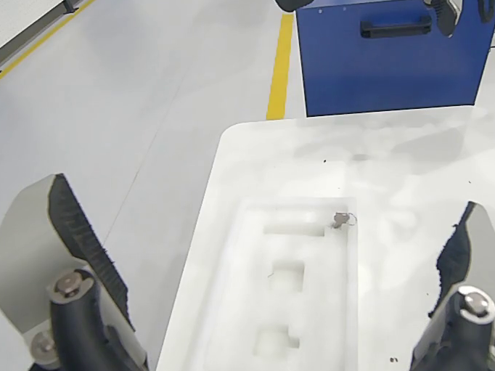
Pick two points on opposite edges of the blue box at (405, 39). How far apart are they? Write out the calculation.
True size ~ 40.2 cm
Edge pixels: (299, 48), (493, 33)
Size in pixels = sqrt((493 - 299)**2 + (48 - 33)**2) = 195 px
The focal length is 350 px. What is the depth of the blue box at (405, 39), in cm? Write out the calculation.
Depth = focal length * true size / size in pixels = 350 * 40.2 / 195 = 72.2 cm
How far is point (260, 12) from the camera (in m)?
2.88
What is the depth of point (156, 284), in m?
1.25
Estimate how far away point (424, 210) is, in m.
0.58
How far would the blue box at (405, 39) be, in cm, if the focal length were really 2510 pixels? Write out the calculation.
Depth = focal length * true size / size in pixels = 2510 * 40.2 / 195 = 517.4 cm
